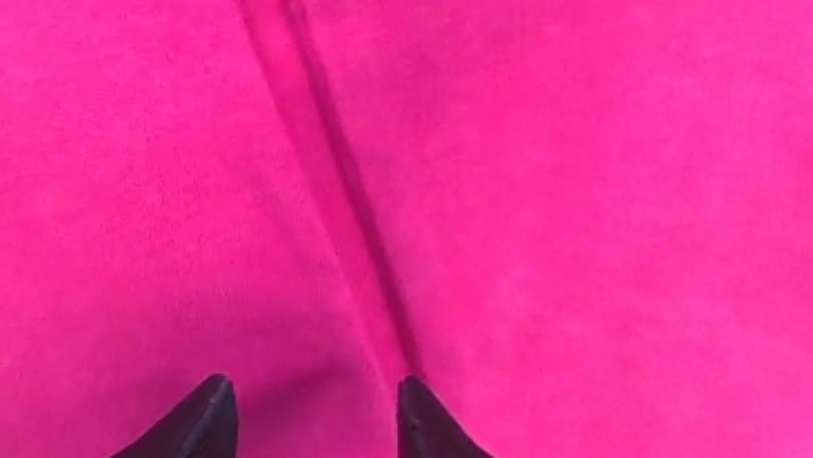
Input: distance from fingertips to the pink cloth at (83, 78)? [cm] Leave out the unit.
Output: 6.5
